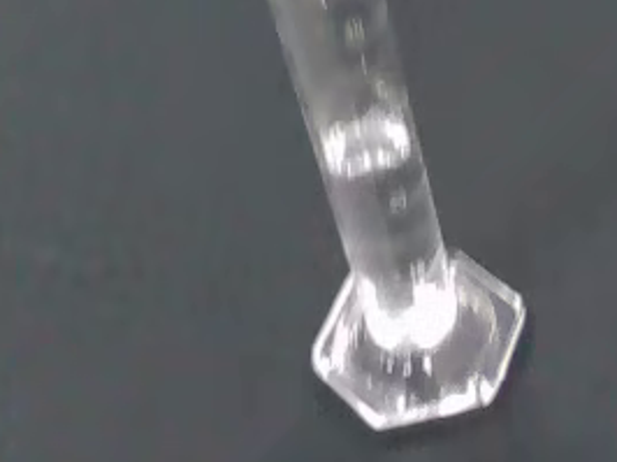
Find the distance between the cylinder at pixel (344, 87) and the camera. around 33.3 cm
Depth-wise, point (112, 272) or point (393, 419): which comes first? point (393, 419)
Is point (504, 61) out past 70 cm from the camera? no
